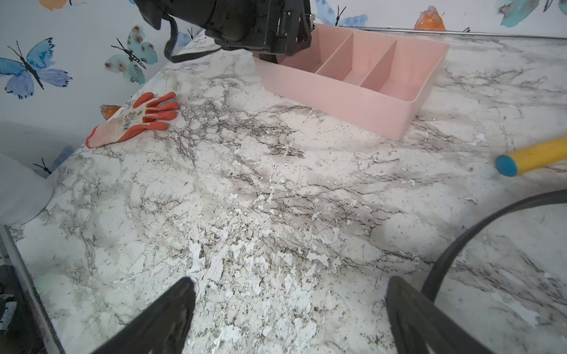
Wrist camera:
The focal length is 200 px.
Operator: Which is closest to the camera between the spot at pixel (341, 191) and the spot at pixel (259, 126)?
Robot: The spot at pixel (341, 191).
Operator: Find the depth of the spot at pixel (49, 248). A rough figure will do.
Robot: Approximately 0.36 m.
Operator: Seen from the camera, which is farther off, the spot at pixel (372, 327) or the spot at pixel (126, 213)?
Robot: The spot at pixel (126, 213).
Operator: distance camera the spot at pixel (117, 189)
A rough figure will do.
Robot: Approximately 0.39 m.
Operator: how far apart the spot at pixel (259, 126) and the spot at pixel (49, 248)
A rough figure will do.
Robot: Approximately 0.43 m.
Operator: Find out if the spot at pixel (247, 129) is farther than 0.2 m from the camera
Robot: Yes.
